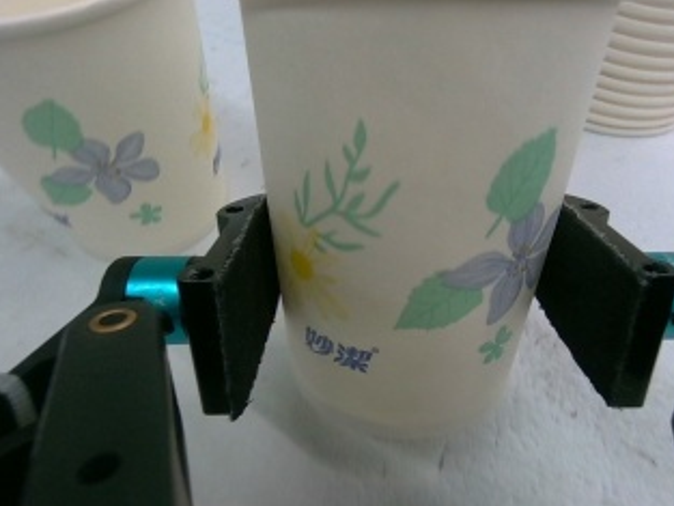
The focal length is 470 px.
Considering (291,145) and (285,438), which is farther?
(285,438)

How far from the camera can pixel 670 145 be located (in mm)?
177

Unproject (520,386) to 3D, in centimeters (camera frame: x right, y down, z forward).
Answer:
(4.8, 3.5, 12.0)

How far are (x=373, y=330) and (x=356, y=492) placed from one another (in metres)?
0.051

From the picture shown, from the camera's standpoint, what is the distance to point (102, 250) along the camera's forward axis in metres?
0.147

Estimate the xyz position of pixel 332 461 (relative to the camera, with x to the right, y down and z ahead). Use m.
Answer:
(-0.001, 0.050, 0.111)

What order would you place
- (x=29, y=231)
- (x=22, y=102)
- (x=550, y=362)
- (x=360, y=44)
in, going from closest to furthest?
(x=360, y=44), (x=22, y=102), (x=550, y=362), (x=29, y=231)

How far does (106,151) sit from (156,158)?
0.039 ft

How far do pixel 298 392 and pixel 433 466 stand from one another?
0.038m

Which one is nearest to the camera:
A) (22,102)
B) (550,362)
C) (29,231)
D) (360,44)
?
(360,44)

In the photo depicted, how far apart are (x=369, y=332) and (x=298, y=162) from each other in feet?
0.100

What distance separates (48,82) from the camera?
0.318 ft

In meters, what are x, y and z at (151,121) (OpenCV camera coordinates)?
(-0.044, -0.032, 0.116)

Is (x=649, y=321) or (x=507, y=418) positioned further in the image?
(x=507, y=418)

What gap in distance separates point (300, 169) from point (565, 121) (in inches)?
1.43

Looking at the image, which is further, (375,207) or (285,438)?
(285,438)

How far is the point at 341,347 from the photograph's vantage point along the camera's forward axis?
0.084m

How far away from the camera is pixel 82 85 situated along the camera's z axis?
0.327 ft

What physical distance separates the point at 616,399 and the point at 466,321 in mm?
31

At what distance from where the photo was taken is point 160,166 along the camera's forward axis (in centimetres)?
12.6

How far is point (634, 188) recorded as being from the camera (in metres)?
0.162

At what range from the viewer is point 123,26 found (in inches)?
3.79

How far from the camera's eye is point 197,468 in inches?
4.42
